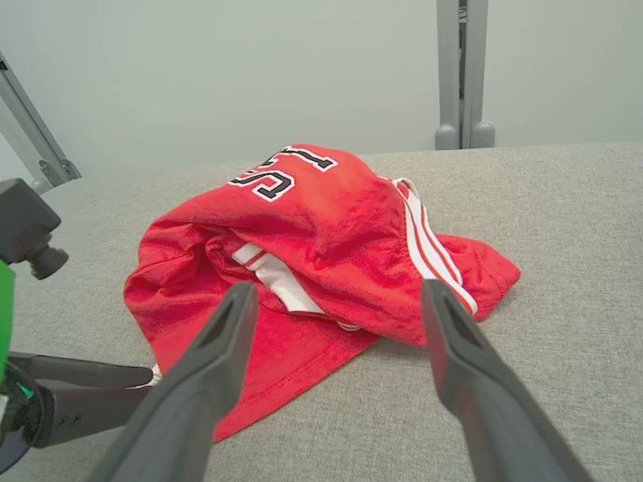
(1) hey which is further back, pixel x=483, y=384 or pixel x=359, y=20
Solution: It would be pixel x=359, y=20.
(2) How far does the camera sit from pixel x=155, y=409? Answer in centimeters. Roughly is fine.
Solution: 7 centimeters.
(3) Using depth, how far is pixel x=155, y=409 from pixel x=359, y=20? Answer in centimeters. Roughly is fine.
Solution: They're about 79 centimeters apart.
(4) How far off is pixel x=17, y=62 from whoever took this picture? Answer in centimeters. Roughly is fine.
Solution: 97 centimeters.
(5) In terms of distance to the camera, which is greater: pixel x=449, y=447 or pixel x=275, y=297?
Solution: That would be pixel x=275, y=297.
